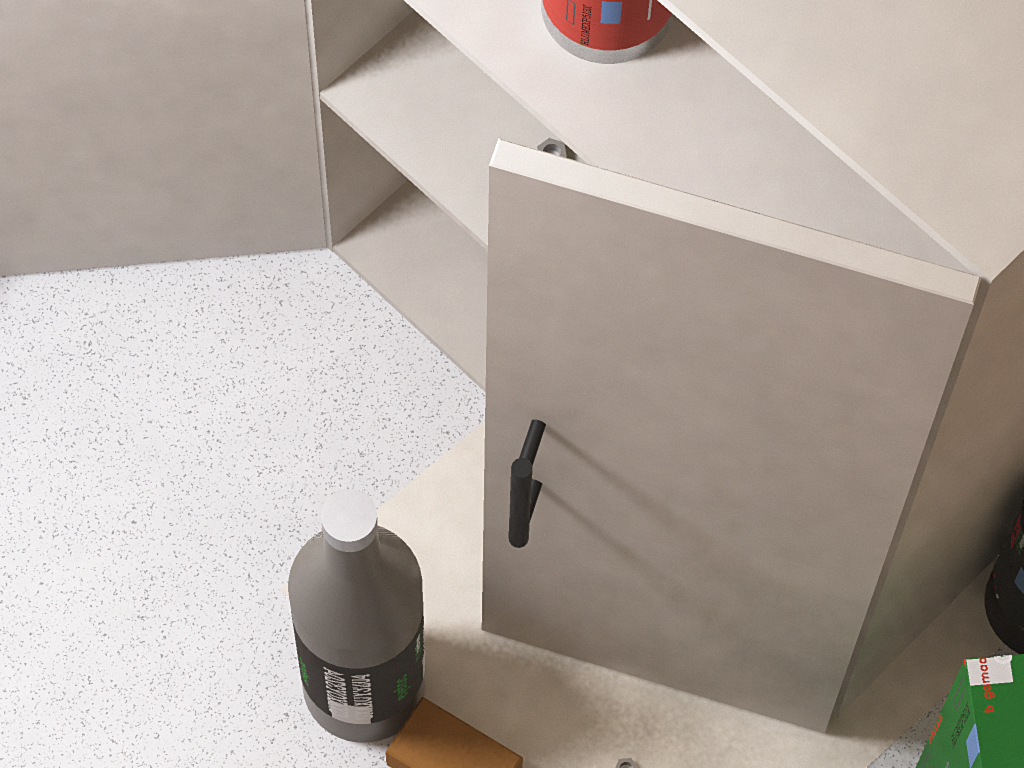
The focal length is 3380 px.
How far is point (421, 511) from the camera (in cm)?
212.3
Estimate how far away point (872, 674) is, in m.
2.06
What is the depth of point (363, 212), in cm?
218.1
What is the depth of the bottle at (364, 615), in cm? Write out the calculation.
Real size ~ 7.4 cm
Opposite edges: (292, 618), (423, 613)
Size in the image = sqrt((423 - 292)**2 + (618 - 613)**2) = 131 px
Depth = focal length * real size / size in the image = 3380 * 7.4 / 131 = 190.9 cm
